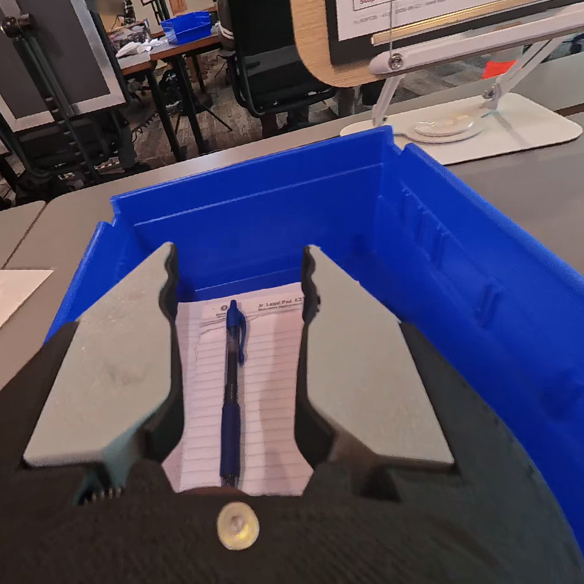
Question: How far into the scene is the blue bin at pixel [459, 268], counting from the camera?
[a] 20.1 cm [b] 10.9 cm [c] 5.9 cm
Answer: a

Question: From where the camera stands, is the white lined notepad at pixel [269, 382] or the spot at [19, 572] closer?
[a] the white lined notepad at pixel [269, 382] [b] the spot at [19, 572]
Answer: b

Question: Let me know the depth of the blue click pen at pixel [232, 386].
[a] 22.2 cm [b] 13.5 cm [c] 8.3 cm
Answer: a

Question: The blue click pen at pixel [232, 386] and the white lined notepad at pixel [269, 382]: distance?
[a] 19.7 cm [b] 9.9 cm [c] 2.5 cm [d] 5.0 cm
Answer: c

